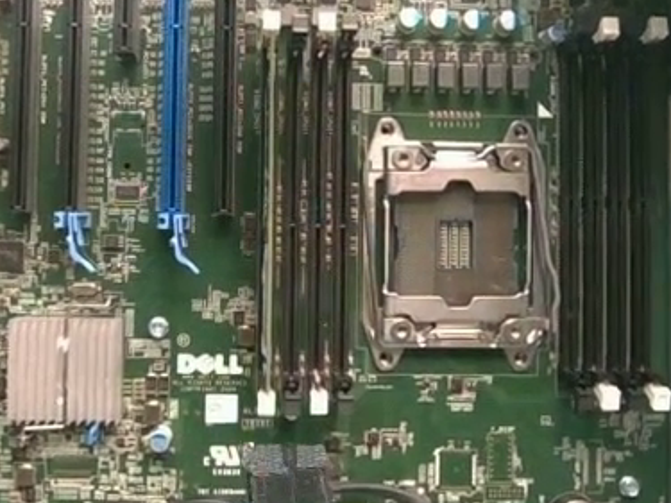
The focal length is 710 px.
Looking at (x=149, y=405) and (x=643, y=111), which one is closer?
(x=149, y=405)

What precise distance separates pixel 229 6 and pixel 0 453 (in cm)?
20.4

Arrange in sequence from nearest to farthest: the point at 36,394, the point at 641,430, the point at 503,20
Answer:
1. the point at 36,394
2. the point at 503,20
3. the point at 641,430

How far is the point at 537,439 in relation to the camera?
30.8 centimetres

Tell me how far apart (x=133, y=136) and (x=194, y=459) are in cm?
13.4

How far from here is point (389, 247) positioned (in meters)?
0.293

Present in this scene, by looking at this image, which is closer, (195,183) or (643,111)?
(195,183)

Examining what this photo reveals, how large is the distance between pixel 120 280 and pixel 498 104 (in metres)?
0.173

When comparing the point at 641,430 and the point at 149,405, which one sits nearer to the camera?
the point at 149,405

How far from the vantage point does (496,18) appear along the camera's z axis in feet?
0.970

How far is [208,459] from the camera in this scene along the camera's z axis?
11.36 inches

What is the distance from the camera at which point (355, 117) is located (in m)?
0.293

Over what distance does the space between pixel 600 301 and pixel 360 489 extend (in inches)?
4.91

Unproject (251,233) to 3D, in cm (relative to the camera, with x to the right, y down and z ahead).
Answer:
(-3.5, -0.8, 28.8)

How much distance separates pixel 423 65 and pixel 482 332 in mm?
111

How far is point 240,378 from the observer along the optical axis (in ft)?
0.951

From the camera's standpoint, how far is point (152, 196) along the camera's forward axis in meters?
0.283

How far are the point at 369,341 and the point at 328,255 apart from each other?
39mm

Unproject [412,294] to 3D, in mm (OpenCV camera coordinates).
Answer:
(31, 17, 295)

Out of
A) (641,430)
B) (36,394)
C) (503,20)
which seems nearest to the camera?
(36,394)

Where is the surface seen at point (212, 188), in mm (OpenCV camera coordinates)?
(-51, -26, 286)

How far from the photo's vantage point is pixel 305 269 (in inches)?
11.39

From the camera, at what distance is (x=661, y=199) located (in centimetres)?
31.2
